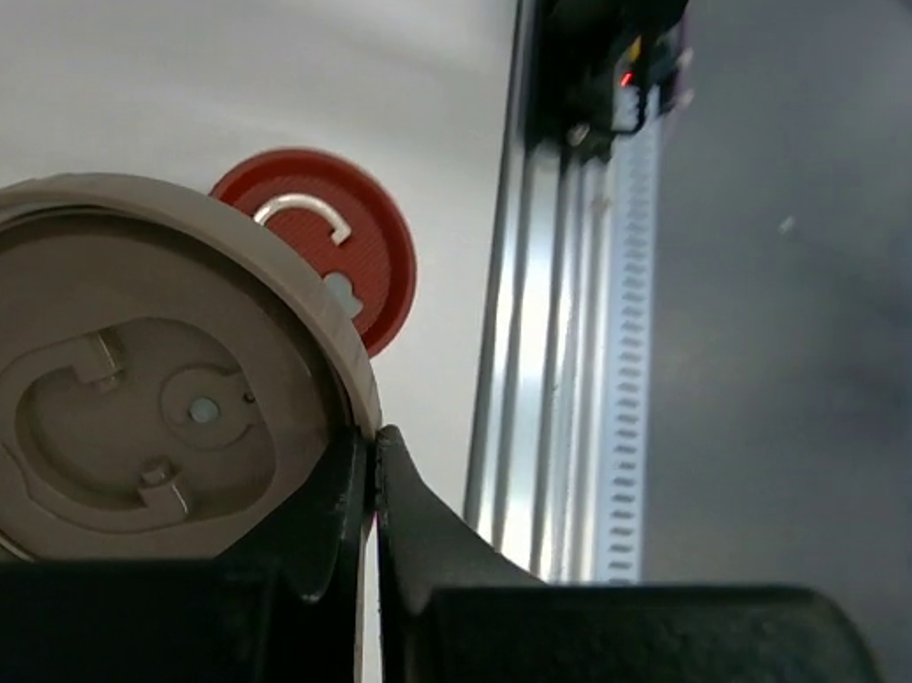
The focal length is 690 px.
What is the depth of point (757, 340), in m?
0.537
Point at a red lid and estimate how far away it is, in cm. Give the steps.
Position in the image: (308, 196)
Edges: (260, 153), (411, 306)
Span in the image = √((411 - 260)² + (306 - 153)²) = 215 px
Physical span ≈ 10.6 cm
Depth = focal length · physical span / span in the image = 690 · 10.6 / 215 = 34.0 cm
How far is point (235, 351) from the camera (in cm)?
13.5
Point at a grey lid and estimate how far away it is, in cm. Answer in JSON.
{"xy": [94, 365], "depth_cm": 14.0}
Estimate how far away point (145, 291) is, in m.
0.131
